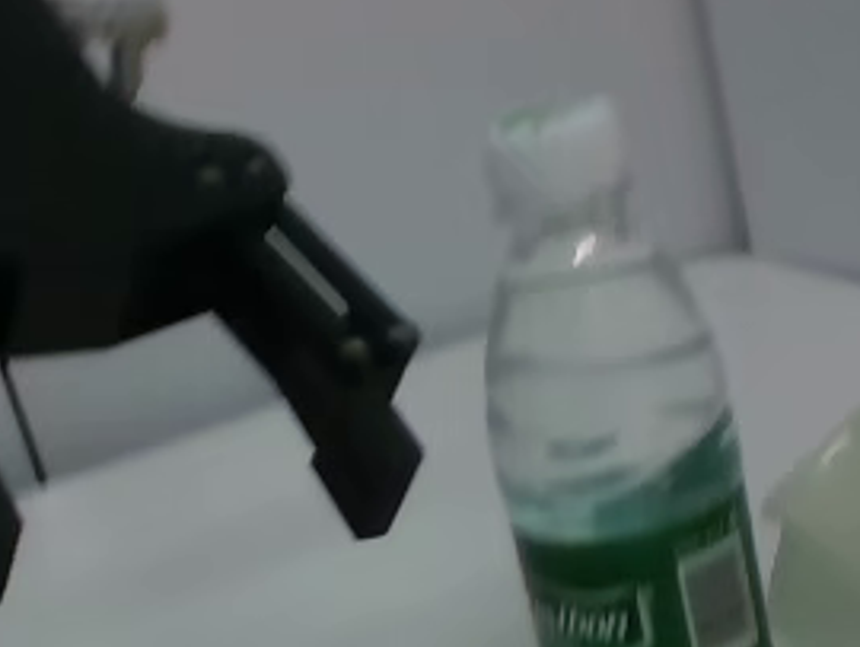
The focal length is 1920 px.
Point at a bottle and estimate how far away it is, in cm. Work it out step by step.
Position in the image: (629, 568)
Endpoints: (498, 488), (736, 430)
Size in pixels = sqrt((736 - 498)^2 + (488 - 430)^2) = 245 px
Real size: about 5.8 cm
Distance = focal length * real size / size in pixels = 1920 * 5.8 / 245 = 45.5 cm
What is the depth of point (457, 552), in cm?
68.0
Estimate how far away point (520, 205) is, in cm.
44.3
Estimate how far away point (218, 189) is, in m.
0.34
